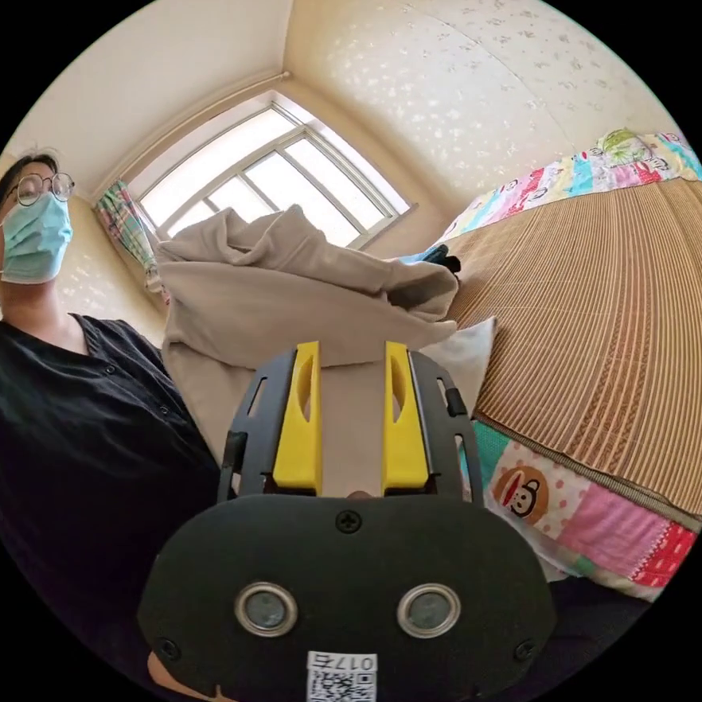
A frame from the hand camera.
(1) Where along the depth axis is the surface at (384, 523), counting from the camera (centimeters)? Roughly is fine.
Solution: 4
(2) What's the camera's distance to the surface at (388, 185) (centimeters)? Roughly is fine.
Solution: 179
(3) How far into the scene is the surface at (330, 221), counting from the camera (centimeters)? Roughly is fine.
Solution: 195
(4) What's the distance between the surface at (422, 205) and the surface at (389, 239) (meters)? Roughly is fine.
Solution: 0.52
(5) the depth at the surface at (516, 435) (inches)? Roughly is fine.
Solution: 8
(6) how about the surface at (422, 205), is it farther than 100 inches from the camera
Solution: No
